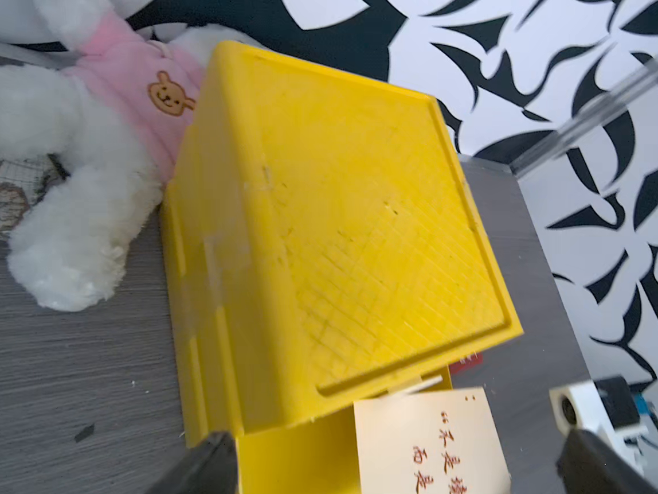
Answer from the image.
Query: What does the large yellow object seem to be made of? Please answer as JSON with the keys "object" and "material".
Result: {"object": "large yellow object", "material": "plastic"}
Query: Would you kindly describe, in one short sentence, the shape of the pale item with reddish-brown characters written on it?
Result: It looks flat and roughly rectangular.
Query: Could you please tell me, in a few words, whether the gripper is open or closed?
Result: It is open.
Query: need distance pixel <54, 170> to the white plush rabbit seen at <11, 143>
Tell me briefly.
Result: approx 4 cm
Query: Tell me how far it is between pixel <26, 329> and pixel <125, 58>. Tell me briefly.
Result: Straight line: 22 cm.
